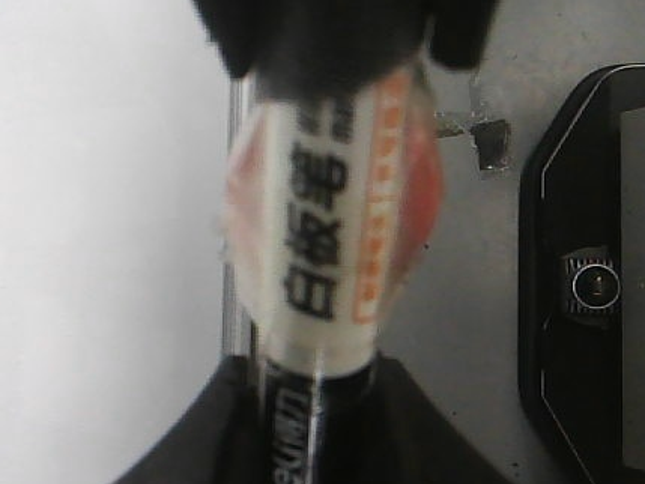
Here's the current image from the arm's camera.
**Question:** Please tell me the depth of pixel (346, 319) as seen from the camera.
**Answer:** ~9.6 centimeters

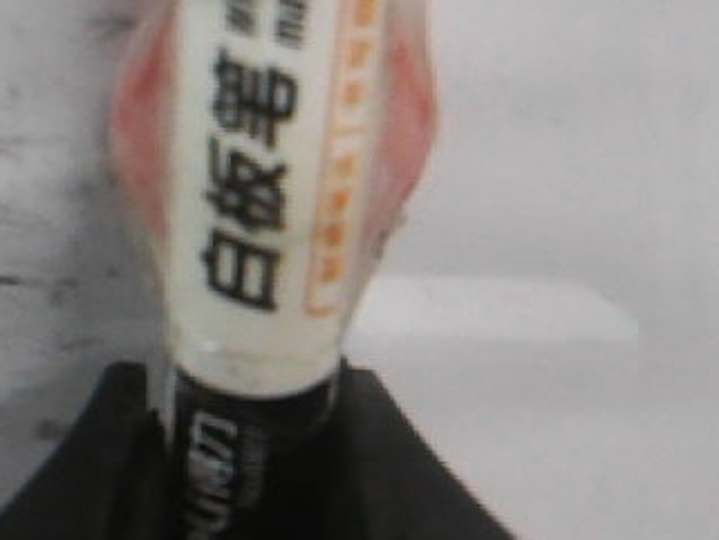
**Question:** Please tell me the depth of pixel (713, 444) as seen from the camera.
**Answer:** ~15.0 centimeters

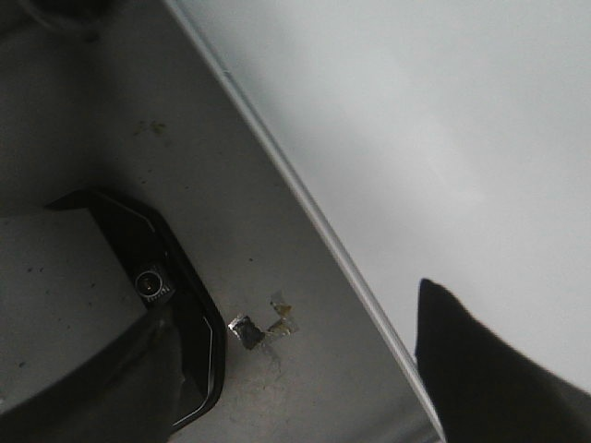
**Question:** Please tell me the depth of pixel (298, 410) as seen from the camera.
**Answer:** ~101.4 centimeters

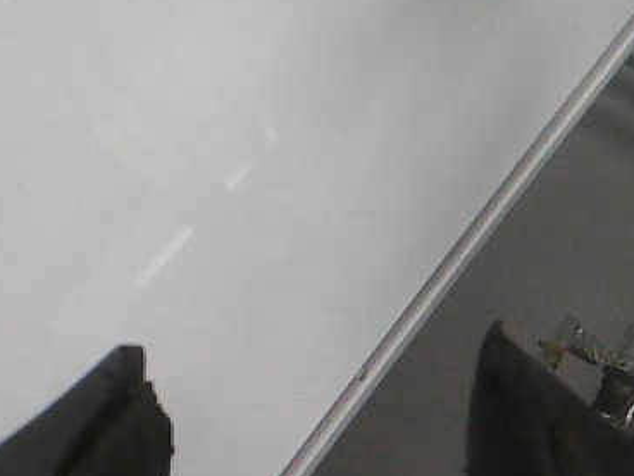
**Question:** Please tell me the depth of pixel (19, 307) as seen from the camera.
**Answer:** ~31.1 centimeters

